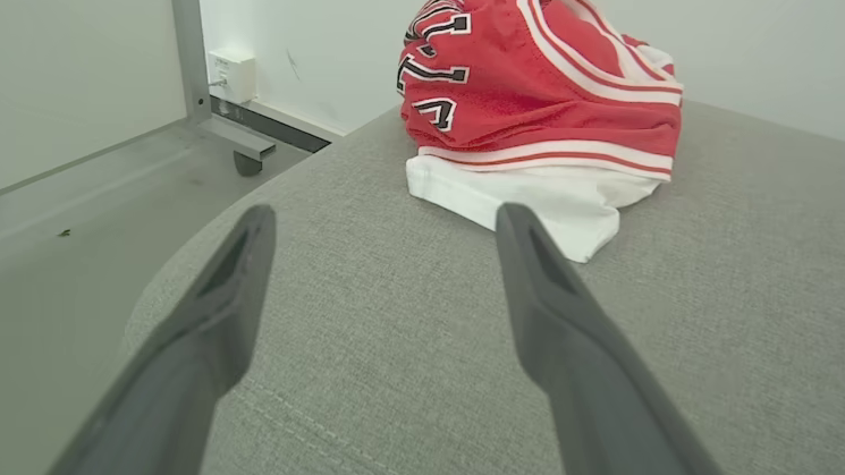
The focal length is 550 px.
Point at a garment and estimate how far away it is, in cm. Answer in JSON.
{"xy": [542, 95], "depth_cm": 34.2}
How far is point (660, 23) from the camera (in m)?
0.674
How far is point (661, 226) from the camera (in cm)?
31.9
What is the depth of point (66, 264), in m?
0.816
